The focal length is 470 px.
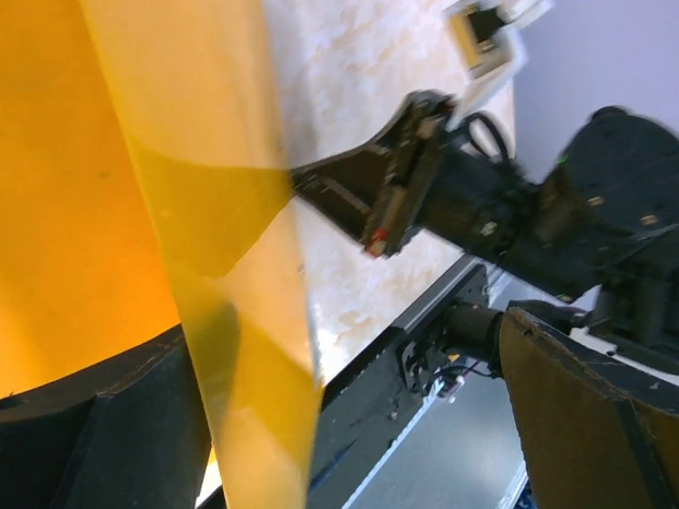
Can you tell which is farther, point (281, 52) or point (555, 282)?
point (281, 52)

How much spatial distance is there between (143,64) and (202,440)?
20.6cm

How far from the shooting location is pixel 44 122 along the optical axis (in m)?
0.231

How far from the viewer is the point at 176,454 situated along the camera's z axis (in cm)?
10.7

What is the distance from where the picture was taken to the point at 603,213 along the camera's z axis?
0.187m

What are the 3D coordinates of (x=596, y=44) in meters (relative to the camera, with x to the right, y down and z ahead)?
(0.334, -0.274, 0.594)

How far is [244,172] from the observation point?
308 mm

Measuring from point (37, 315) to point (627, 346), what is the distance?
0.305m

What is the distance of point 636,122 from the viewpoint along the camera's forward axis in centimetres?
19.8

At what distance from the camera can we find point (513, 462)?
2.758 ft

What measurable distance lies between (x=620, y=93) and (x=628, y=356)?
0.493 m

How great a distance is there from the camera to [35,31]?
222 mm

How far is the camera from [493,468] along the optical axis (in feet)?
2.528

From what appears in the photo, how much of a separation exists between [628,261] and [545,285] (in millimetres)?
49

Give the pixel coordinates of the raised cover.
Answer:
(220, 269)

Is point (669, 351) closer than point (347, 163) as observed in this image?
Yes

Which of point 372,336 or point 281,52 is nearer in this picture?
point 281,52

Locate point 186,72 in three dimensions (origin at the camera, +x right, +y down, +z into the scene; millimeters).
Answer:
(-86, -102, 270)
